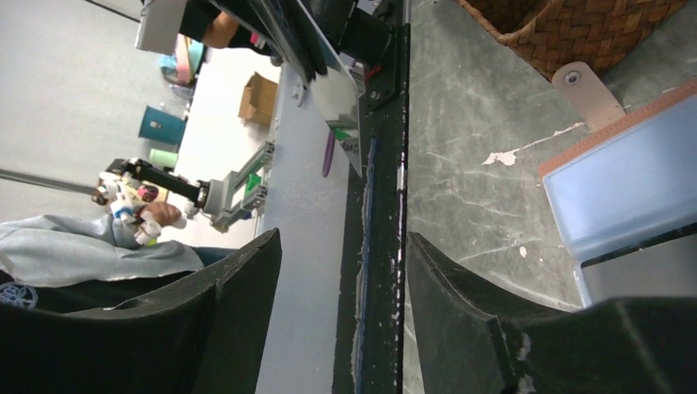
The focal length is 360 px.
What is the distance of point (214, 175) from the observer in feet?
8.466

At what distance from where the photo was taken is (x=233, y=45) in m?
1.594

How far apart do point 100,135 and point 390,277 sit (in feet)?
9.335

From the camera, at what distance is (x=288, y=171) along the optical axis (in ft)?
2.507

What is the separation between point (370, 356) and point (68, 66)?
10.475 ft

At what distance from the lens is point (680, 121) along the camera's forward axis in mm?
193

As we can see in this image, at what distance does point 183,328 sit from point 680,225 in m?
0.228

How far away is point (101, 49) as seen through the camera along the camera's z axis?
2.678 m

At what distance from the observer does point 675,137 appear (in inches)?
7.57

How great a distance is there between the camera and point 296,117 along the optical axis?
80.9 cm

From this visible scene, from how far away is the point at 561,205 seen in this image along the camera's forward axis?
0.770 ft

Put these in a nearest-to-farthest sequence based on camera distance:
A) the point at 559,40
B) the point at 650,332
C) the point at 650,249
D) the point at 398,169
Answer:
1. the point at 650,332
2. the point at 650,249
3. the point at 559,40
4. the point at 398,169

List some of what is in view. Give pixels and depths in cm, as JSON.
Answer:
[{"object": "holder", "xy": [633, 176], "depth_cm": 20.3}]

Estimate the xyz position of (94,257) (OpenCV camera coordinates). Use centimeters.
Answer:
(-66.4, 15.8, 90.1)

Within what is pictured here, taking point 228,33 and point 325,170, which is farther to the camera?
point 228,33

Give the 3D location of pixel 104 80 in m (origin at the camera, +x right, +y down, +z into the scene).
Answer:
(-1.859, -0.852, 2.621)

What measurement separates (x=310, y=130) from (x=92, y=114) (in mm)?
2571

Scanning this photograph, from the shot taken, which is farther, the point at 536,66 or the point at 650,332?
the point at 536,66
